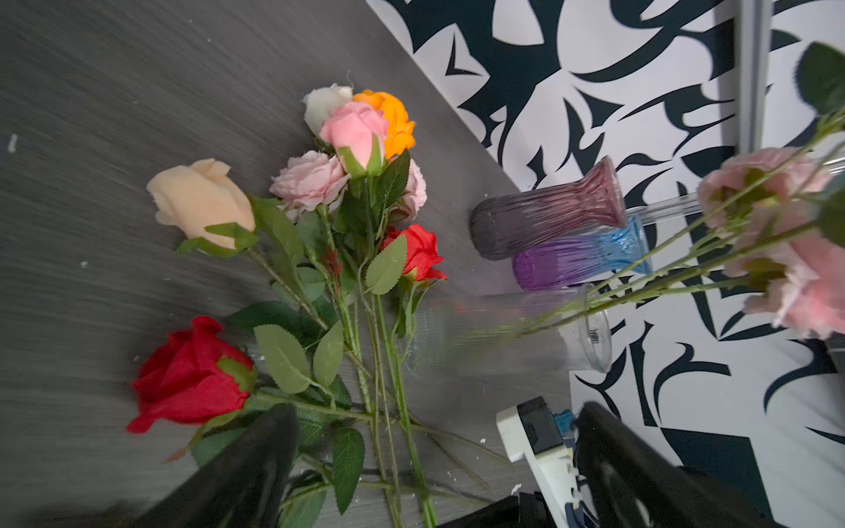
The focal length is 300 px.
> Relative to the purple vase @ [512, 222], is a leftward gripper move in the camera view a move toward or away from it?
away from
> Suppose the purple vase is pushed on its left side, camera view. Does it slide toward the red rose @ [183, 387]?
no
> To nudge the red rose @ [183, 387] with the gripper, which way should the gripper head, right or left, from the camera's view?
left
